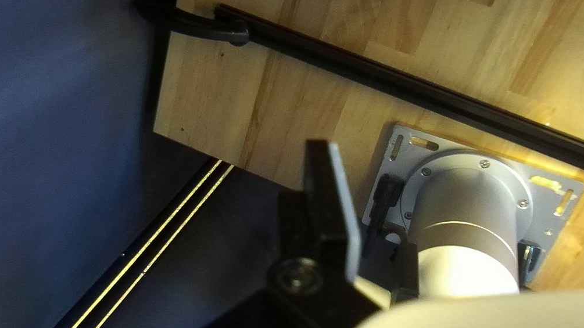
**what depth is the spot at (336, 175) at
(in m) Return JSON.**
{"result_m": 0.125}

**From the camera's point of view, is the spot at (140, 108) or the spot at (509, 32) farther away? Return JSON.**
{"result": "spot at (140, 108)"}

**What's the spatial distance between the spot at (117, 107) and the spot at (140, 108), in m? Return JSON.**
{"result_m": 0.055}

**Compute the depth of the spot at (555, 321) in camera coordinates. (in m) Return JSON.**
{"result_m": 0.075}

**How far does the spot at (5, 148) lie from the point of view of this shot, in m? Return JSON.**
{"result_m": 0.482}

